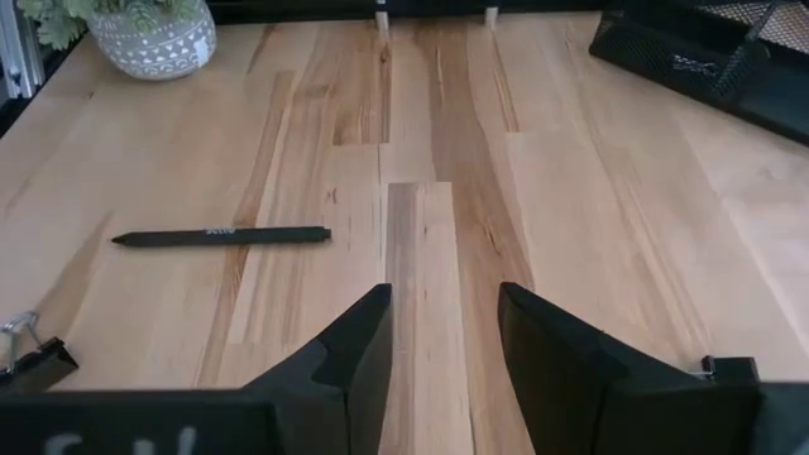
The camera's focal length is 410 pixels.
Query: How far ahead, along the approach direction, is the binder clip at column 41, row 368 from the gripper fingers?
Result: Around 7.3 cm
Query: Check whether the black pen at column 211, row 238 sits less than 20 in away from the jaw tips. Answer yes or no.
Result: Yes
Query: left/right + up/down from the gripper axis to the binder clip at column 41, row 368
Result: Left 20.0 cm, down 8.5 cm
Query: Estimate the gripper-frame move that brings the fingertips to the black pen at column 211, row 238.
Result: Left 13.7 cm, down 4.1 cm, forward 14.4 cm
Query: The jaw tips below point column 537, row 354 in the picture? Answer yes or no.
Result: No
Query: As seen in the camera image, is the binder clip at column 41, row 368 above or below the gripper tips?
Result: Below
